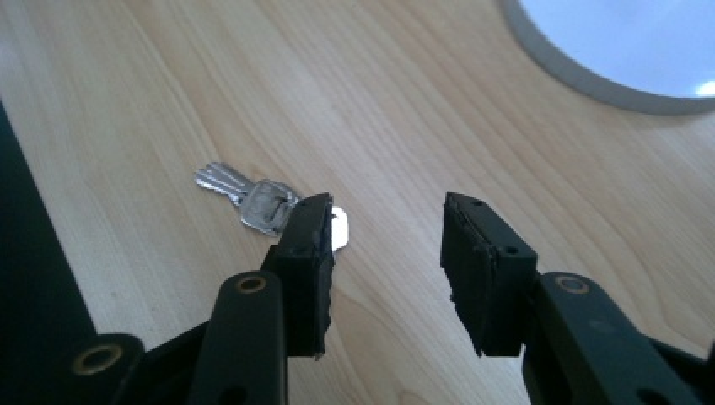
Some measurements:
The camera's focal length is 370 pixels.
In this picture, how far from the camera is pixel (709,174)?
(1) 27.9 cm
(2) 19.2 cm
2
Compare pixel (216,71) with pixel (621,237): which one is closer to the camera?
(1) pixel (621,237)
(2) pixel (216,71)
1
Distance from pixel (584,257) to the keys at (253,198)?
(1) 90.0 cm
(2) 29.3 cm
(3) 16.7 cm
(4) 51.4 cm
3
Can you tell how far pixel (489,159) is from the camera?
(1) 28.0 cm
(2) 19.5 cm
2
